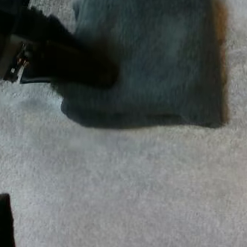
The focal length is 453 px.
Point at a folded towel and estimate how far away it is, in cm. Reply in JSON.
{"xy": [163, 25], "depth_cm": 34.2}
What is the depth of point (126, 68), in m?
0.348
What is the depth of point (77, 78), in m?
0.339
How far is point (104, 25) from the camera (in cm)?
35.9
